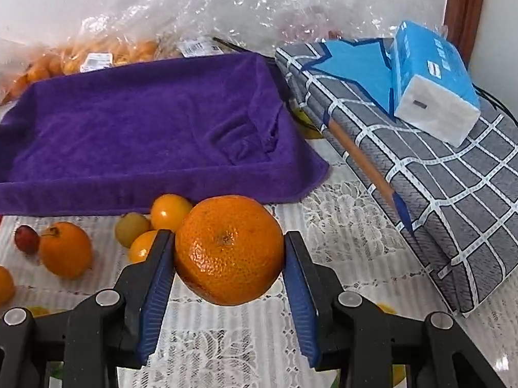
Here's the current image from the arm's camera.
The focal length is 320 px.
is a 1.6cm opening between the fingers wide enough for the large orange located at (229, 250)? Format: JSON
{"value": false}
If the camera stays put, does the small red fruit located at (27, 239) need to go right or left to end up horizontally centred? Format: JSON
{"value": "right"}
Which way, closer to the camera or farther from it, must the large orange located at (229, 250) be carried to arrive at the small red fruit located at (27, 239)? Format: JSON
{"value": "farther"}
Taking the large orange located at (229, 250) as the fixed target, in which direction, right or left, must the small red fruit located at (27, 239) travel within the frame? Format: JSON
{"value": "right"}
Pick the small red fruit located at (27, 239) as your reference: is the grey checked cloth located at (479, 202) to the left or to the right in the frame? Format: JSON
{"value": "right"}
